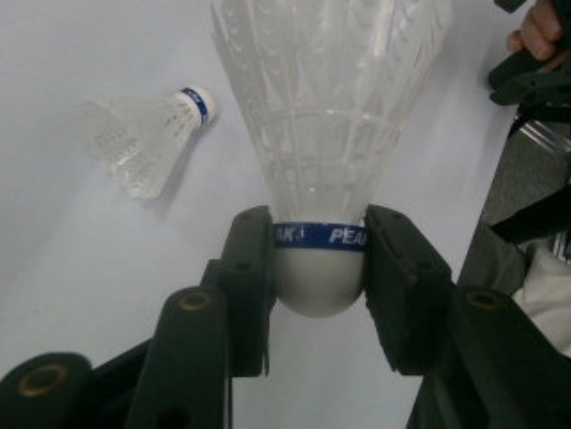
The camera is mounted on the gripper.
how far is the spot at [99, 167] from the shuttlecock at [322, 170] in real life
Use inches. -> approx. 7.8 inches
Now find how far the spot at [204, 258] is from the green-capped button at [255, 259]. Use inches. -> not in this picture
